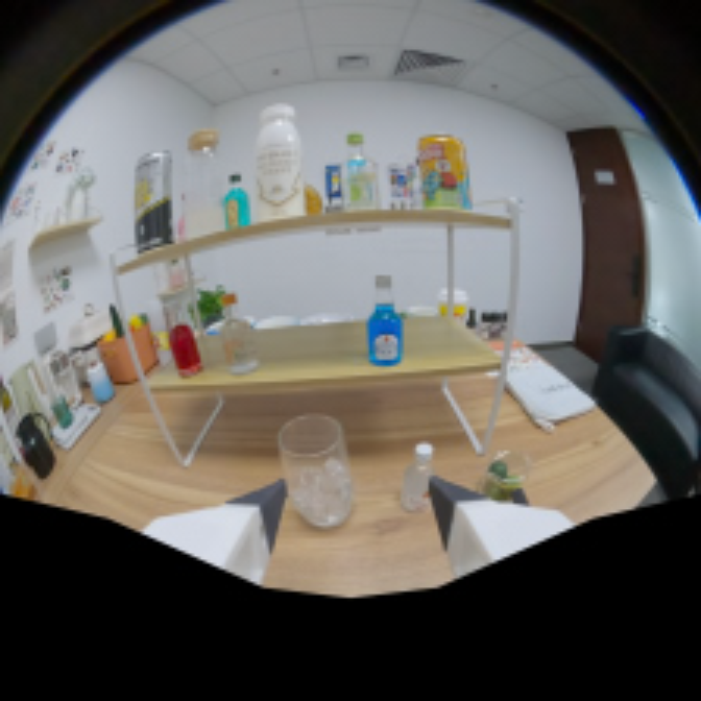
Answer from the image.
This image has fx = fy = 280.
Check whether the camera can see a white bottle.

yes

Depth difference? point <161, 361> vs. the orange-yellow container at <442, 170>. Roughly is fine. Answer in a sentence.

Point <161, 361> is 21 inches farther back.

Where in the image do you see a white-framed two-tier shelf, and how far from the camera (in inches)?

<314, 352>, 14 inches

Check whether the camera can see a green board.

no

